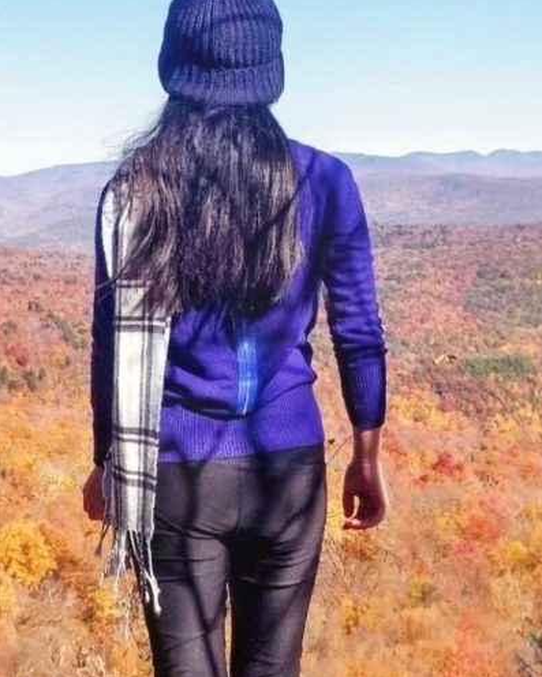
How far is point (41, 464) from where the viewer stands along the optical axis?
8.97m

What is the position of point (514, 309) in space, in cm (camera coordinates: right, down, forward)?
(254, -30, 982)

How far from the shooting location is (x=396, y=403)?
5.72 m

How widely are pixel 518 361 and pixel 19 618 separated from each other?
244 inches

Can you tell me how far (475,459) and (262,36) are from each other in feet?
21.5

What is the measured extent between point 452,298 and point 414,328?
1848mm

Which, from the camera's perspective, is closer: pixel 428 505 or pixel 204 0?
pixel 204 0

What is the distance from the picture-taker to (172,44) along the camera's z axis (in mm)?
1427

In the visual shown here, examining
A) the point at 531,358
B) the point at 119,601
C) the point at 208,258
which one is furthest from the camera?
the point at 531,358

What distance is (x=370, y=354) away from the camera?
1609mm

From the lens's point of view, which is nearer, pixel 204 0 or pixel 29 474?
pixel 204 0

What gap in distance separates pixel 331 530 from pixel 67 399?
3.31m

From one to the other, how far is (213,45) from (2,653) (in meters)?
9.42

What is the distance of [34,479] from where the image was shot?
9.21 meters

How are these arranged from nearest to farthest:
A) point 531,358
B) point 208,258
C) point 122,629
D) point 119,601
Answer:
1. point 208,258
2. point 119,601
3. point 531,358
4. point 122,629

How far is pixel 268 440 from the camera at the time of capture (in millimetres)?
1434

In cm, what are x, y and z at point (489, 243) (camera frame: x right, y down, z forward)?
(325, -140, 1404)

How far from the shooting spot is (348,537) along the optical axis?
931 cm

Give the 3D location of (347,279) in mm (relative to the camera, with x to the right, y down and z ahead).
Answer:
(126, -98, 1552)

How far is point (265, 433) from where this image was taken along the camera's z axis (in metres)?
1.43

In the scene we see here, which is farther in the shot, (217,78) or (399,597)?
(399,597)

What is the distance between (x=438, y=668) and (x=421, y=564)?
1300 mm

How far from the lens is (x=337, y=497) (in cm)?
876
